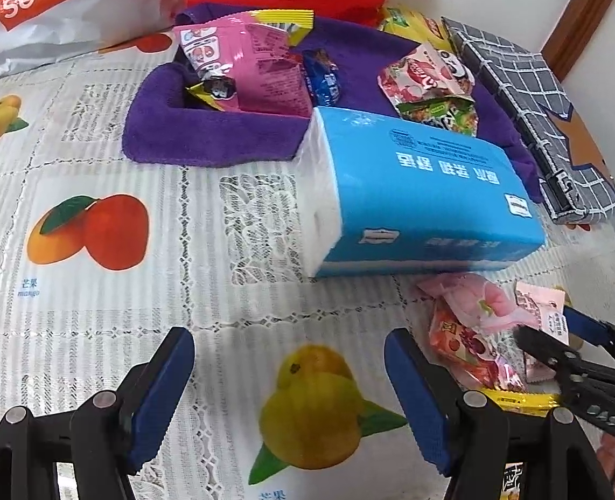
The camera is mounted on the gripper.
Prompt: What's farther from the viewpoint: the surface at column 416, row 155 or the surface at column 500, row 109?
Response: the surface at column 500, row 109

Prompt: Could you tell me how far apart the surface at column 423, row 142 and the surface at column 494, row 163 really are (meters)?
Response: 0.060 m

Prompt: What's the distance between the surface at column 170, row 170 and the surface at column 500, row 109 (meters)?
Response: They're about 0.336 m apart.

